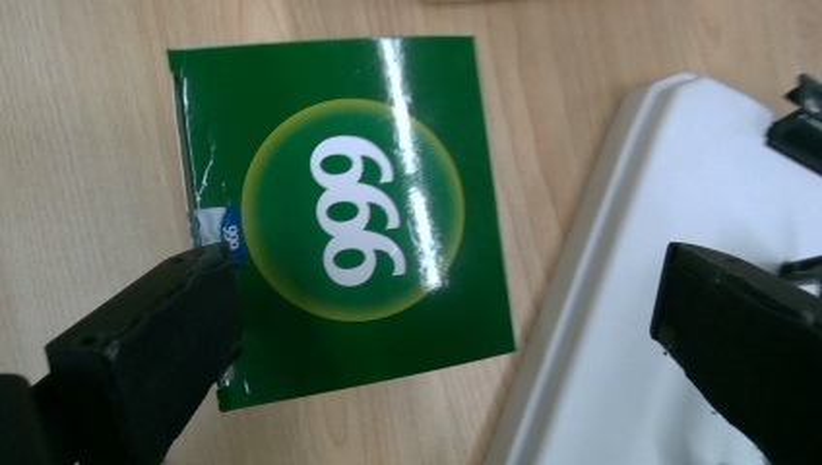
(1) How wide does the hand have to open to take the green box? Use cm. Leave out the unit.
Solution: 7.3
(2) The green box — depth? Use cm. Leave out the unit.
Solution: 10.2
